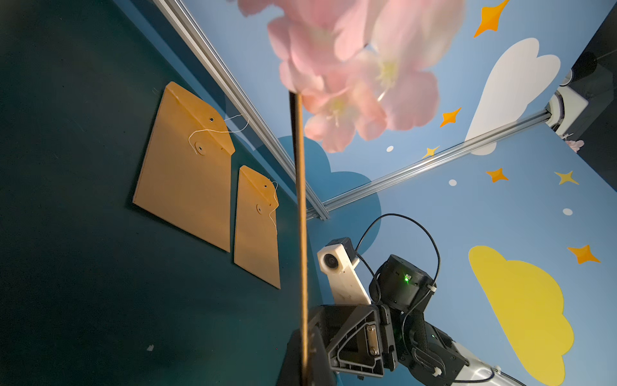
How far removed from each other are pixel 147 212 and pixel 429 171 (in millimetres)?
895

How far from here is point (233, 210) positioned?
43.0cm

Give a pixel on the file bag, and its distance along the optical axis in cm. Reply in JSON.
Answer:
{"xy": [258, 228], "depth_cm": 49.3}

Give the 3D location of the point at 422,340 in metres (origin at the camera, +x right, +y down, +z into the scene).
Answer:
(0.153, 0.158, 0.279)

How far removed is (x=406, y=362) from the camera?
0.284 m

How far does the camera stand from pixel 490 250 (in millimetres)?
676

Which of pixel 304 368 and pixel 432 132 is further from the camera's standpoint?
pixel 432 132

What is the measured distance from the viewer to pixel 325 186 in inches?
33.97

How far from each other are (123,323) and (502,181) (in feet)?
3.313

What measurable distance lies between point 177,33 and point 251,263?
41.5 cm

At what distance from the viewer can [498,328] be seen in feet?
1.981

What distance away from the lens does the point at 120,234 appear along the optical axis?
0.739 feet

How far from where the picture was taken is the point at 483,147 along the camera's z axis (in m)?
0.792

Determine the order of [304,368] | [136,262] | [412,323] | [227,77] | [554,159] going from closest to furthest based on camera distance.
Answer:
[304,368] → [136,262] → [412,323] → [227,77] → [554,159]

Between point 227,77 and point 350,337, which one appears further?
point 227,77

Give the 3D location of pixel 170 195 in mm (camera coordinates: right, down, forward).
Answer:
(-185, -18, 297)

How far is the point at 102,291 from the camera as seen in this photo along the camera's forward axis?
19.7cm

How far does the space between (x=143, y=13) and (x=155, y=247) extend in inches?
14.31
